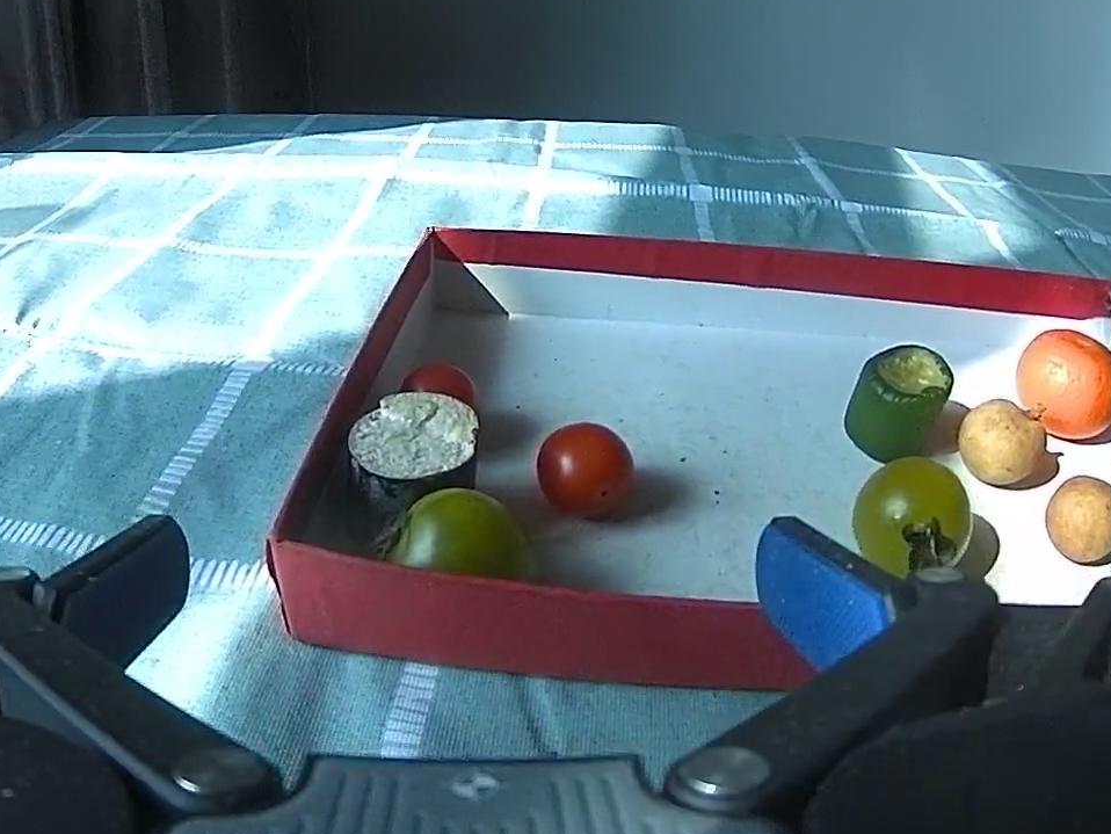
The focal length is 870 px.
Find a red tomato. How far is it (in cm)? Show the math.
Position in the image: (585, 465)
Edges: (537, 470), (633, 470)
Apparent span = 633 - 537 = 96 px
True span ~ 2.7 cm
Distance = focal length * true span / apparent span = 870 * 2.7 / 96 = 24.5 cm
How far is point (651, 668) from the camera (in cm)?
18.0
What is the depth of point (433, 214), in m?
0.453
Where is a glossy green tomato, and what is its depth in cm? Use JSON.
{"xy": [913, 517], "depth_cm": 19.5}
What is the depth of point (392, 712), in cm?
18.0
